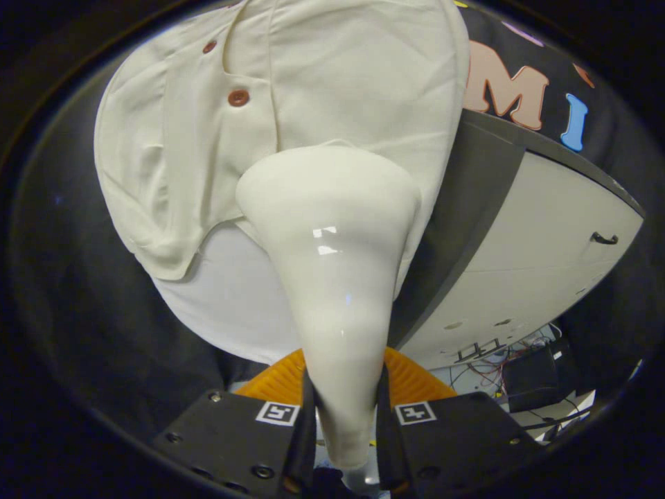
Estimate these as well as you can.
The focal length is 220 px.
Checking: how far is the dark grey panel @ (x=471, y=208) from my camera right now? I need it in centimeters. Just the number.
15.3
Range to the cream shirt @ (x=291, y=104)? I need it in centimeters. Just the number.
11.7
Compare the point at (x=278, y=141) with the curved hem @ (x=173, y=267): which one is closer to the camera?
point at (x=278, y=141)
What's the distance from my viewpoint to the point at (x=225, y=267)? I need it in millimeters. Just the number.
209
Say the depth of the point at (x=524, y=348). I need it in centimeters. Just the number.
68.9
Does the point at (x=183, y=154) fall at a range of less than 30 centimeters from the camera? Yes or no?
Yes
